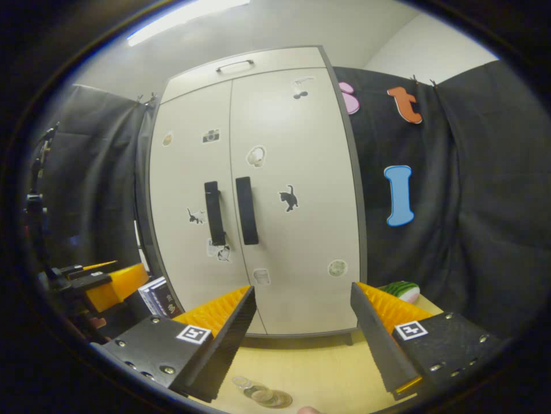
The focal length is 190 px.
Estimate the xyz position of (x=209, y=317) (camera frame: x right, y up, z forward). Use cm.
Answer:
(-4.5, -7.7, 9.1)

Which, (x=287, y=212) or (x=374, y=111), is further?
(x=374, y=111)

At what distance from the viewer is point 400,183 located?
0.647m

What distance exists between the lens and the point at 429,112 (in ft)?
1.843

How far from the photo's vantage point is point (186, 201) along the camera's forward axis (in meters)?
0.387

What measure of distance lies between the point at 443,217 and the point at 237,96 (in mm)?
1003

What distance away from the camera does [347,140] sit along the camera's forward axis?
1.105 feet

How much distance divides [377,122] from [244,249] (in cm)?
77.8

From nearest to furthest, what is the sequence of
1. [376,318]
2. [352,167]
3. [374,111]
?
1. [376,318]
2. [352,167]
3. [374,111]

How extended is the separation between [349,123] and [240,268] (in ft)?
1.413

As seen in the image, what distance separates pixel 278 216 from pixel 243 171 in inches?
4.99

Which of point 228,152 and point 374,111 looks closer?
point 228,152

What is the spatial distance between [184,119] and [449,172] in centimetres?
109.2

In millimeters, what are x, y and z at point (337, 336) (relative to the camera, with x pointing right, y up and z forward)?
(190, -496, 441)

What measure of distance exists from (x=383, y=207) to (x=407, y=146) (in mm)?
350

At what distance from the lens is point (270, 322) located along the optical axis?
15.46 inches

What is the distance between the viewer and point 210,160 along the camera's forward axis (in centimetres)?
37.7

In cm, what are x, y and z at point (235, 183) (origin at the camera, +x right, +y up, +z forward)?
(-8.5, 5.6, 37.3)

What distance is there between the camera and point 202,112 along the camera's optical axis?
1.229 feet

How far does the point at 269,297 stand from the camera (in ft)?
1.257

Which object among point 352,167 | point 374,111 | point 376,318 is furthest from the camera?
point 374,111

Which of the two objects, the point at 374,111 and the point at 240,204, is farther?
the point at 374,111

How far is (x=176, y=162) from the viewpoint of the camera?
15.23 inches
